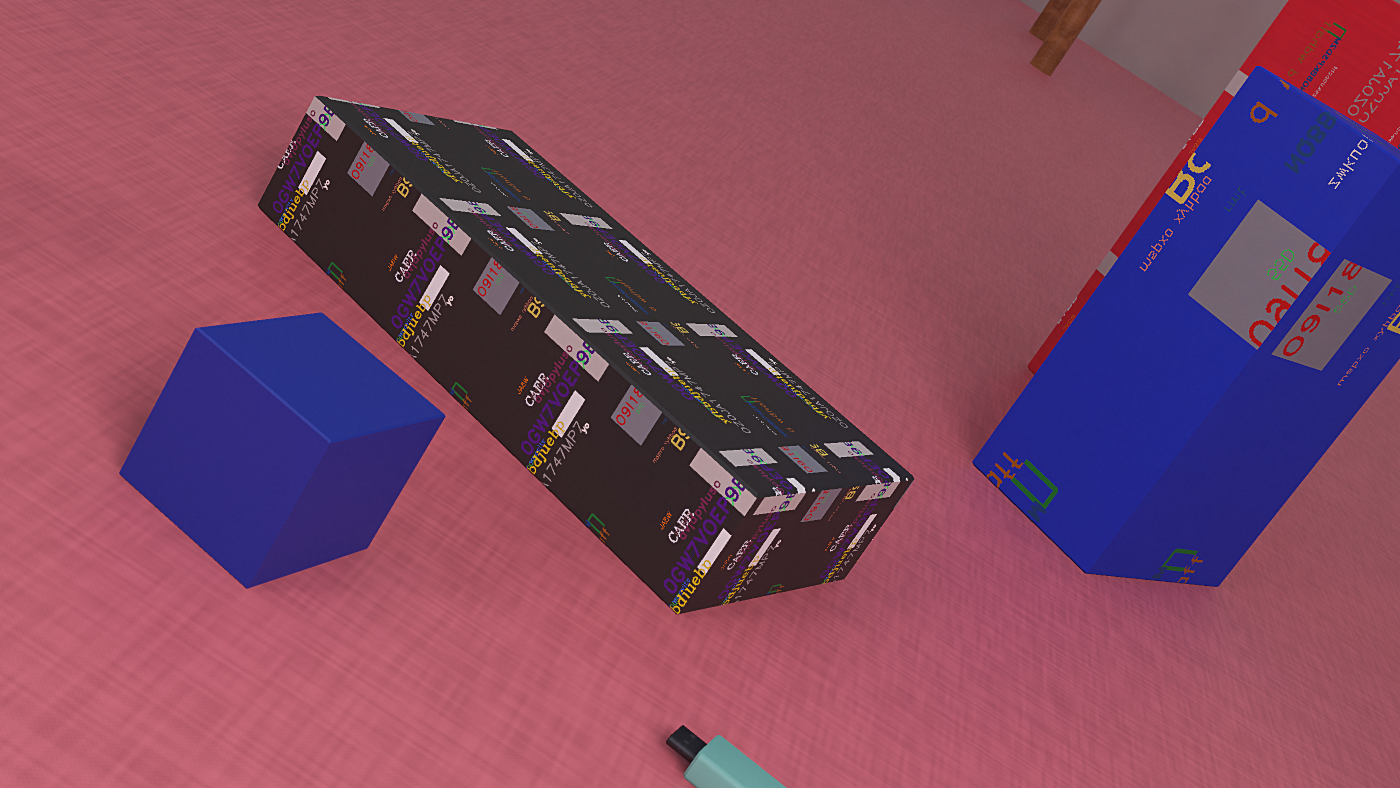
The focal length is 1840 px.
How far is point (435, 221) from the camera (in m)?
0.472
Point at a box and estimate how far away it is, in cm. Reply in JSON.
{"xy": [1215, 347], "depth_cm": 60.8}
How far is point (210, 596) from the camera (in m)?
0.339
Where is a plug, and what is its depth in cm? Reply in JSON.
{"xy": [718, 763], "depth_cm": 37.3}
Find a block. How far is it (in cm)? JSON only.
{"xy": [279, 444], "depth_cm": 34.0}
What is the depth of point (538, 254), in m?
0.482
